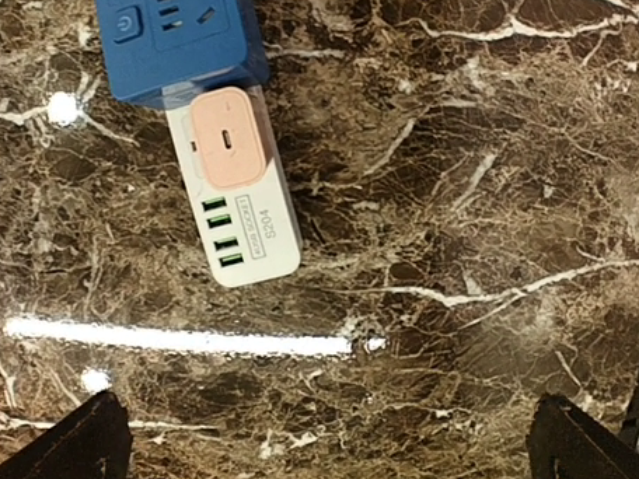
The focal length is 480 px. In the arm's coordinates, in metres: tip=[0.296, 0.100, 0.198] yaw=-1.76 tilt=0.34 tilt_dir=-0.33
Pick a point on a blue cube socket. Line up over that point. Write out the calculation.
Blue cube socket: pixel (177, 14)
Going straight down, the gripper lands at: (317, 238)
Error right in the picture ≈ -0.055 m
Error up in the picture ≈ 0.109 m
Picture right, in the arm's axes = (cos(yaw), sin(yaw)) = (cos(-1.76), sin(-1.76)) = (-0.188, -0.982)
Picture up, in the arm's axes = (-sin(yaw), cos(yaw)) = (0.982, -0.188)
Move = error right × picture right + error up × picture up = -0.055 × (-0.188, -0.982) + 0.109 × (0.982, -0.188) = (0.117, 0.034) m
Goal = tip + move = (0.296, 0.100) + (0.117, 0.034) = (0.413, 0.134) m
Length of the move = √(0.117² + 0.034²) = 0.122 m
Lined up to begin with (within 0.02 m)? 0.122 ≥ 0.02, so no
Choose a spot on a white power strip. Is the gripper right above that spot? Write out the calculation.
White power strip: pixel (248, 226)
Going straight down, the gripper lands at: (317, 238)
Error right in the picture ≈ -0.036 m
Error up in the picture ≈ 0.013 m
Picture right, in the arm's axes = (cos(yaw), sin(yaw)) = (cos(-1.76), sin(-1.76)) = (-0.188, -0.982)
Picture up, in the arm's axes = (-sin(yaw), cos(yaw)) = (0.982, -0.188)
Move = error right × picture right + error up × picture up = -0.036 × (-0.188, -0.982) + 0.013 × (0.982, -0.188) = (0.020, 0.033) m
Goal = tip + move = (0.296, 0.100) + (0.020, 0.033) = (0.316, 0.133) m
Length of the move = √(0.020² + 0.033²) = 0.039 m
Lined up (within 0.02 m)? 0.039 ≥ 0.02, so no
